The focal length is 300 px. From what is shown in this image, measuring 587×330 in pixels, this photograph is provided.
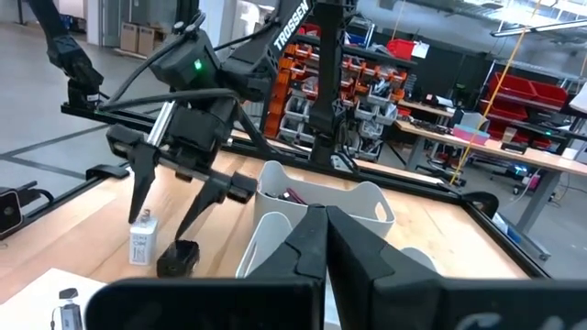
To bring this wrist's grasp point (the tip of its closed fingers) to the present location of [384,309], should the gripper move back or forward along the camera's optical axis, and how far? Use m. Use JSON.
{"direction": "back", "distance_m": 0.058}

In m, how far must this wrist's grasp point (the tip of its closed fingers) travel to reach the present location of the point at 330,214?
0.015

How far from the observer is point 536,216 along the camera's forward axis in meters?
2.359

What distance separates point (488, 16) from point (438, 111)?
152.8 cm

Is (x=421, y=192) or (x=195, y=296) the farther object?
(x=421, y=192)

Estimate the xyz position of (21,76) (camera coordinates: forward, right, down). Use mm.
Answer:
(3340, -3094, -1013)

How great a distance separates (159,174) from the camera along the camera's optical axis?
517 mm

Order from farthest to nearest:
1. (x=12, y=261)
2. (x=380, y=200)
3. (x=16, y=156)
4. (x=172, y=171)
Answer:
(x=16, y=156) → (x=172, y=171) → (x=380, y=200) → (x=12, y=261)

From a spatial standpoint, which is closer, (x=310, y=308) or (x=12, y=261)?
(x=310, y=308)

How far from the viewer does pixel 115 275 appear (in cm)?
30.3

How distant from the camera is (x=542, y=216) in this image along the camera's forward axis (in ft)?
9.590

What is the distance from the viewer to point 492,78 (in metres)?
3.422

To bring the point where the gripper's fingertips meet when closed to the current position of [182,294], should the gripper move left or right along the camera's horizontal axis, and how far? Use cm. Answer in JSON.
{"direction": "left", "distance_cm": 2.4}

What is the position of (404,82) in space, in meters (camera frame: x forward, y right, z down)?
(1.993, 0.730, -0.565)

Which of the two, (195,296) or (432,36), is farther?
(432,36)

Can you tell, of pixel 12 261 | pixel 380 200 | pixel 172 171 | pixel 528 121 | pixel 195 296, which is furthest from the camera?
pixel 528 121

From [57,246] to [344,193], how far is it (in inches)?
15.01

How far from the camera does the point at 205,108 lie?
1.114ft

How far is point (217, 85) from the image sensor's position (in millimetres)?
357

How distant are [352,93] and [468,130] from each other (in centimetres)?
100.4

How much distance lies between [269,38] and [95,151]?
7.541ft

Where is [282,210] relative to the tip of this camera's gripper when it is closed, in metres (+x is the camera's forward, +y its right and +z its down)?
(0.259, -0.027, 0.036)

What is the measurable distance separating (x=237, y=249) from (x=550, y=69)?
464.0 centimetres

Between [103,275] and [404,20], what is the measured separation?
4.048 metres

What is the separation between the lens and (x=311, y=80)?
2.211 meters

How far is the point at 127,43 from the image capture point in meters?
4.388

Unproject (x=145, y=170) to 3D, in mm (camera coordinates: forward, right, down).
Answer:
(320, -162, 4)
